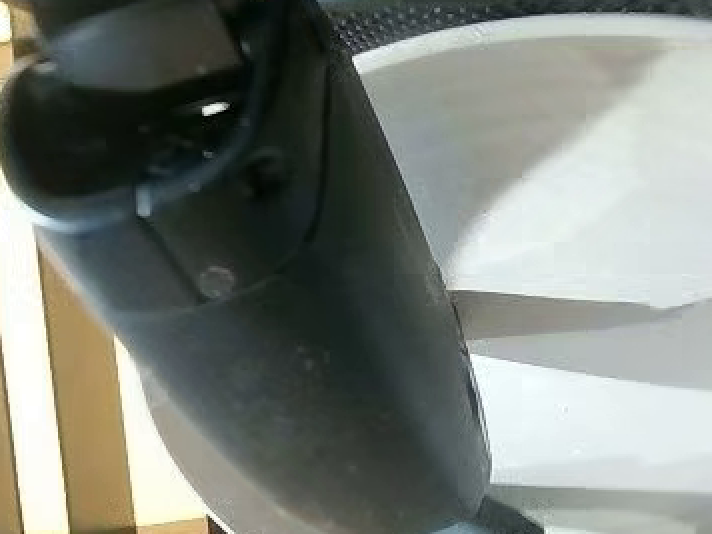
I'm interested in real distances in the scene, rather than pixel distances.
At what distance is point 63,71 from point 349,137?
2.3 centimetres

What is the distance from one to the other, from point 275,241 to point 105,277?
0.015 metres

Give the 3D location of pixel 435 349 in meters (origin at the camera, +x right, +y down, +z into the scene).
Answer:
(0.009, 0.010, 0.069)

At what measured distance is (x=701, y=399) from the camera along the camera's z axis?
13.9 cm

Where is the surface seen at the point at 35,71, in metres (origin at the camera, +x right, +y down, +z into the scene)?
(-0.026, -0.016, 0.056)

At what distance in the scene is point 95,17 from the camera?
0.175 ft

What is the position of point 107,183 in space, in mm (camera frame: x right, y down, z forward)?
(-19, -6, 52)

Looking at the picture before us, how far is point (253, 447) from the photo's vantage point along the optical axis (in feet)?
0.222

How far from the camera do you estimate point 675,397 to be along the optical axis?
141 mm

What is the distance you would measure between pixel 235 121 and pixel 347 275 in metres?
0.017

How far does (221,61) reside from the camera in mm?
53

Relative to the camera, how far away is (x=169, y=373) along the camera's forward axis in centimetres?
6.3

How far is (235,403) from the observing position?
0.064 metres

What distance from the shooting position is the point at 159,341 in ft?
0.195

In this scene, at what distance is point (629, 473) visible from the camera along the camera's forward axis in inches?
5.93
